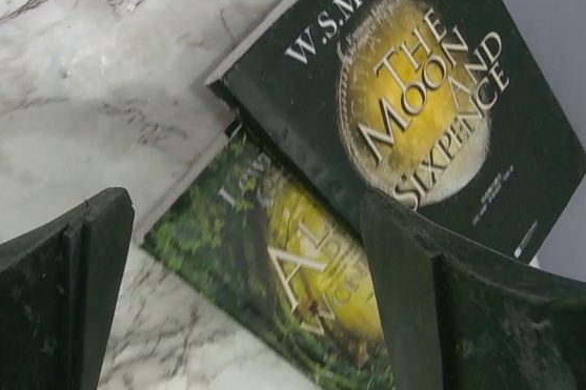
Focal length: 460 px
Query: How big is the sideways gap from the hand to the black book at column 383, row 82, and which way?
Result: 2.5 inches right
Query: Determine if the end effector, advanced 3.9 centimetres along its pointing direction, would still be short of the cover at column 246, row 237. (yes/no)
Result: no
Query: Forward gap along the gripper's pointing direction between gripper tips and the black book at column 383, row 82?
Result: roughly 3.1 inches
